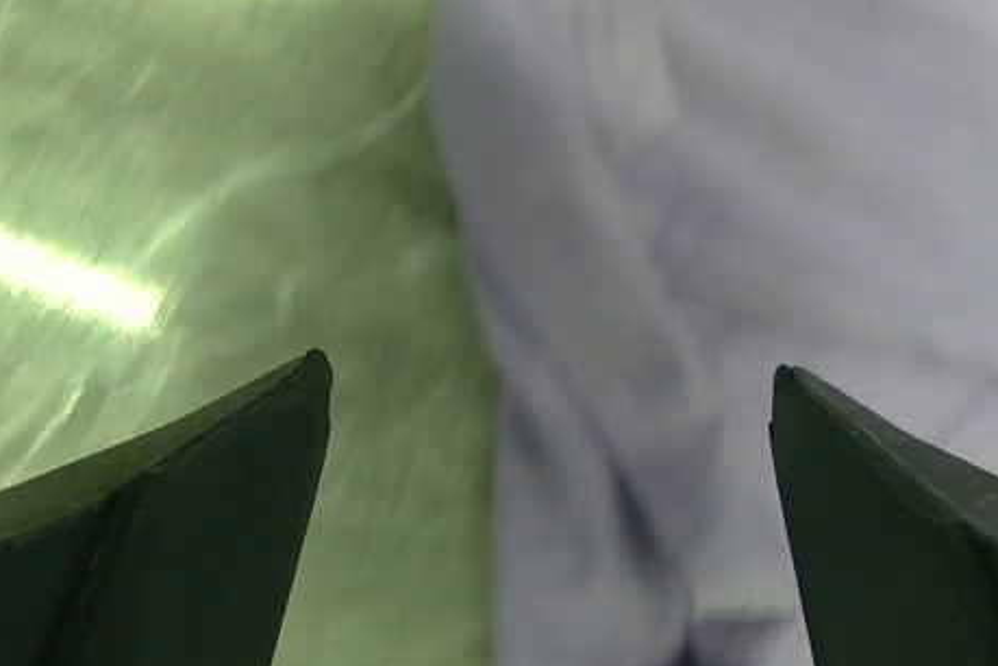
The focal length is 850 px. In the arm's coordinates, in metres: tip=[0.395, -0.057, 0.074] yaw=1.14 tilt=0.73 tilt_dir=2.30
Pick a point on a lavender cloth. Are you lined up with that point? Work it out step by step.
Lavender cloth: pixel (762, 122)
Going straight down, the gripper lands at: (475, 301)
Gap right in the picture ≈ 0.073 m
Gap up in the picture ≈ 0.041 m
Picture right, in the arm's axes = (cos(yaw), sin(yaw)) = (cos(1.14), sin(1.14)) = (0.418, 0.909)
Picture up, in the arm's axes = (-sin(yaw), cos(yaw)) = (-0.909, 0.418)
Move = gap right × picture right + gap up × picture up = 0.073 × (0.418, 0.909) + 0.041 × (-0.909, 0.418) = (-0.007, 0.083) m
Goal = tip + move = (0.395, -0.057) + (-0.007, 0.083) = (0.388, 0.026) m
Length of the move = √((-0.007)² + 0.083²) = 0.083 m
Lined up (within 0.02 m)? 0.083 ≥ 0.02, so no
